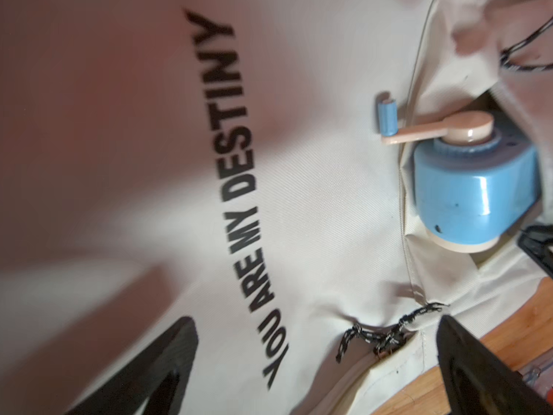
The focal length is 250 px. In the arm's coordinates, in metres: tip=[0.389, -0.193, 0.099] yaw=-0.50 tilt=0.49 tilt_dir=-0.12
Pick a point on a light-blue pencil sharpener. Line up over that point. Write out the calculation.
Light-blue pencil sharpener: pixel (476, 183)
Spot straight below the gripper: (273, 261)
Gap right in the picture ≈ 0.100 m
Gap up in the picture ≈ 0.041 m
Picture right, in the arm's axes = (cos(yaw), sin(yaw)) = (cos(-0.50), sin(-0.50)) = (0.878, -0.479)
Picture up, in the arm's axes = (-sin(yaw), cos(yaw)) = (0.479, 0.878)
Move = gap right × picture right + gap up × picture up = 0.100 × (0.878, -0.479) + 0.041 × (0.479, 0.878) = (0.107, -0.012) m
Goal = tip + move = (0.389, -0.193) + (0.107, -0.012) = (0.496, -0.205) m
Length of the move = √(0.107² + (-0.012)²) = 0.108 m
Lined up before moving (within 0.02 m)? 0.108 ≥ 0.02, so no
